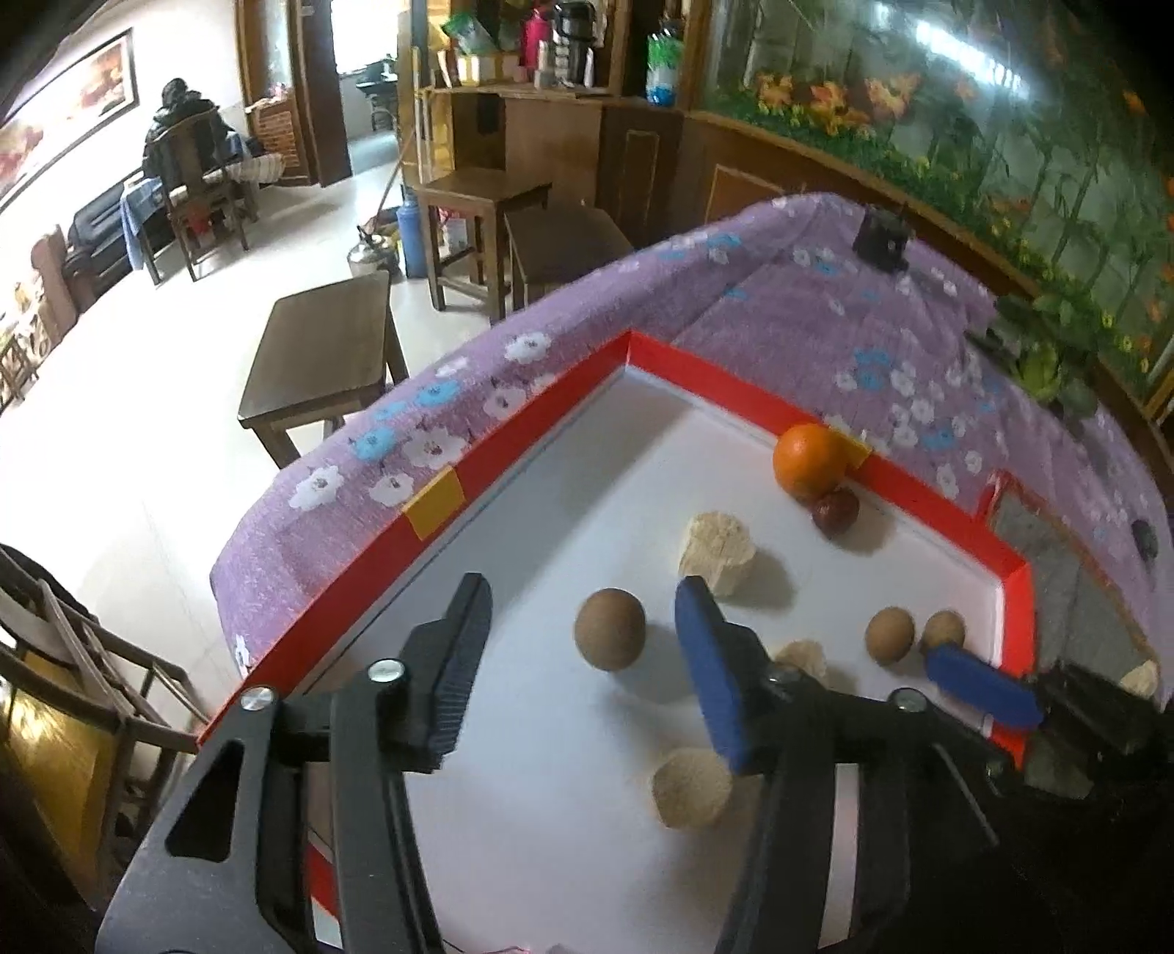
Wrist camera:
> Estimate how far from the lens the purple flowered cloth located at (768, 293) is.
(A) 51 cm
(B) 32 cm
B
> Could you tell me the width of the brown round fruit located at (609, 624)?
(A) 2 cm
(B) 1 cm
A
> Find the distance between the brown round fruit located at (609, 624) and the camera.
(A) 13 cm
(B) 42 cm
(C) 24 cm
A
